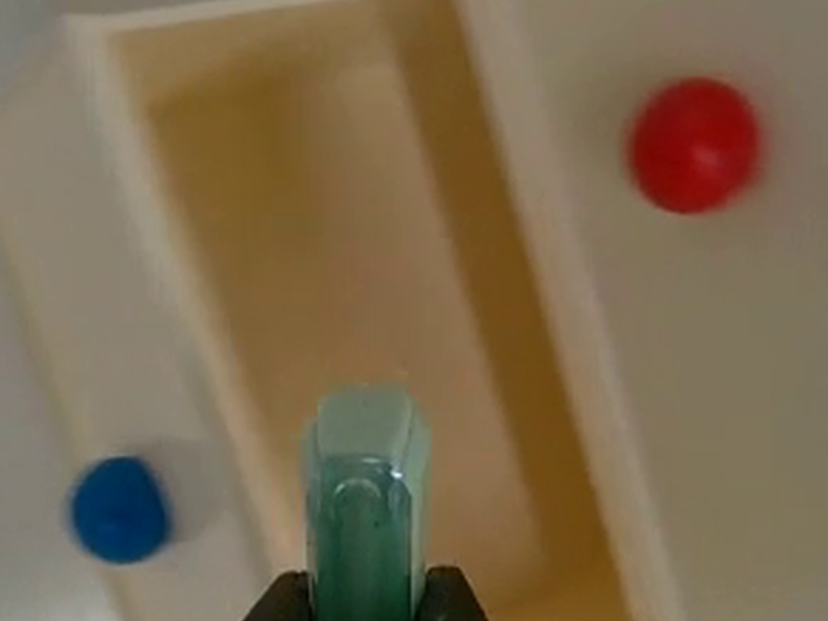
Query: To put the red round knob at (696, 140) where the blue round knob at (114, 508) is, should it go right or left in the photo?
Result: left
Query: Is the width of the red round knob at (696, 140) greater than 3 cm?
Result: nope
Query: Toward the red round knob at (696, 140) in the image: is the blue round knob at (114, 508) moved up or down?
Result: up
